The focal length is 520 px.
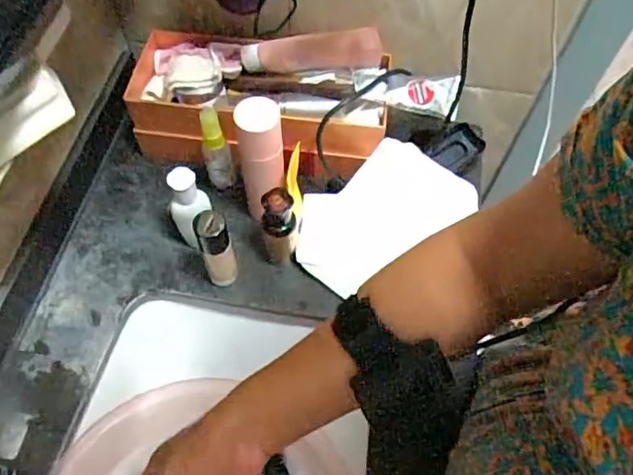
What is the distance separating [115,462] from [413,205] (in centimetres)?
43.6

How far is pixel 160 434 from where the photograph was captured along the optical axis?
553 mm

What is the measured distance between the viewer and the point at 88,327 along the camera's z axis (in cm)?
58.4

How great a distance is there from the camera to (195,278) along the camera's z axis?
61.9 centimetres

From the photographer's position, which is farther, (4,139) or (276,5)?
(276,5)

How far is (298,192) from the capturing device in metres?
0.637

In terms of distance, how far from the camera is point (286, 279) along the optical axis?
0.613 meters

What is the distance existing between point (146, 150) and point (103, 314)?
8.90 inches

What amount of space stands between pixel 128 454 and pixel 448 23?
1.944 ft

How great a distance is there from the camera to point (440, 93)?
620 mm

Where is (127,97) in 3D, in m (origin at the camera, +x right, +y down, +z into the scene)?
(-0.237, -0.175, 0.652)

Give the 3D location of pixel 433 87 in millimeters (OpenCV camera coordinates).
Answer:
(139, -178, 624)

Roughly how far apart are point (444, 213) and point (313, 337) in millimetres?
279

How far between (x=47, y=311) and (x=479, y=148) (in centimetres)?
57.1

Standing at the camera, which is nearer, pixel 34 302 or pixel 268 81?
pixel 34 302

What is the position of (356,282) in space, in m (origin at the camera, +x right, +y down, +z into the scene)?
(0.051, 0.056, 0.662)

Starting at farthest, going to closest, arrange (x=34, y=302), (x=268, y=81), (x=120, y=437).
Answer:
1. (x=268, y=81)
2. (x=34, y=302)
3. (x=120, y=437)

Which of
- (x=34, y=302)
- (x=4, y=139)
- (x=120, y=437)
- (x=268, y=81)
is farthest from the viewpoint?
(x=268, y=81)

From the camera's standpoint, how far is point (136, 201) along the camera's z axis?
0.681 m

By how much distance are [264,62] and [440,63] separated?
8.70 inches

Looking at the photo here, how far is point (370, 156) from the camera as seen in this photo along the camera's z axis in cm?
63.5

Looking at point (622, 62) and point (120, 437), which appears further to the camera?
point (622, 62)

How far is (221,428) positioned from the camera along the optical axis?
403 mm
